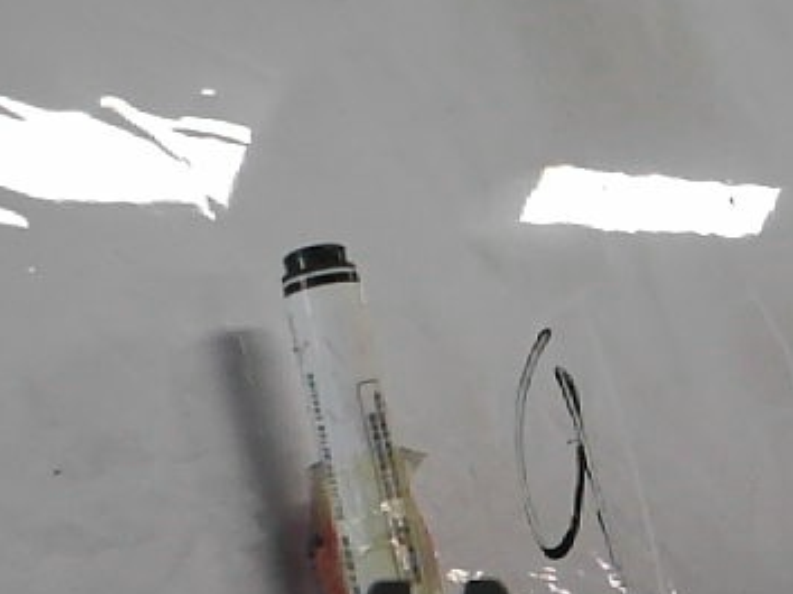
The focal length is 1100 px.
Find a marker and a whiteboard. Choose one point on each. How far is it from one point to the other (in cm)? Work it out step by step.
Marker: pixel (368, 514), depth: about 21.3 cm
Whiteboard: pixel (50, 97), depth: about 22.1 cm
Gap across the image: about 10.4 cm
Depth gap = 22.1 - 21.3 = 0.8 cm
Total distance = sqrt(gap across the image^2 + depth gap^2) = sqrt(10.4^2 + 0.8^2) = 10.4 cm
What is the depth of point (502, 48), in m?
0.326
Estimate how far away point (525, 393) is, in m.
0.288
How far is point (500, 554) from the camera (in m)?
0.265
